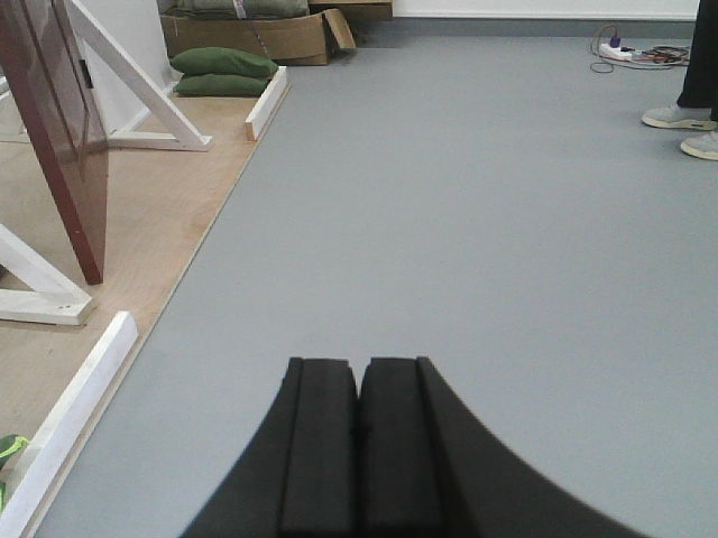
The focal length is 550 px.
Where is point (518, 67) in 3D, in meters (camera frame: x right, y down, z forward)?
(0.843, -0.962, 2.928)

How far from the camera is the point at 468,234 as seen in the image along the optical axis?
5.630ft

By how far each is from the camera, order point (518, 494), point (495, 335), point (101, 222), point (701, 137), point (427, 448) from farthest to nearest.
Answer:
1. point (701, 137)
2. point (101, 222)
3. point (495, 335)
4. point (427, 448)
5. point (518, 494)

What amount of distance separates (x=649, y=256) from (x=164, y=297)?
1.36 meters

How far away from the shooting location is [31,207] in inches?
73.41

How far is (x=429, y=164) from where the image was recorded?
6.872 ft

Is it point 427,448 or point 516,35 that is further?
point 516,35

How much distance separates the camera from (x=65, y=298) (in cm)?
139.7

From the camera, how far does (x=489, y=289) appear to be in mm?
1506

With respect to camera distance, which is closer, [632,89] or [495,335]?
[495,335]

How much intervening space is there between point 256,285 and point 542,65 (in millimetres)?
2177

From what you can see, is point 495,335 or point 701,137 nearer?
point 495,335

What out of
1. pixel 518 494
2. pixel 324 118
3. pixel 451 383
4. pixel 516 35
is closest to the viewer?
pixel 518 494

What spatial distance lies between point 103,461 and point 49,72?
3.268 ft

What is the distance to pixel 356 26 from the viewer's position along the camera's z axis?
3416 mm

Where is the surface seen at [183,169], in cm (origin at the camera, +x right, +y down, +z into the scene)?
(-64.5, -30.0, 206.0)

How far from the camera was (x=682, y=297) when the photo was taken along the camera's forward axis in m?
1.47

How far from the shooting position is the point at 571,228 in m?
1.73

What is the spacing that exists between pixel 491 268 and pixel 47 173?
45.72 inches

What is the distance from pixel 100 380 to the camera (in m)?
1.21

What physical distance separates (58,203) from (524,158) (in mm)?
1571

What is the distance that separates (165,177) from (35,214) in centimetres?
43.0

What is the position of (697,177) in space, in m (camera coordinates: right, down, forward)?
(1.197, -0.259, 1.975)
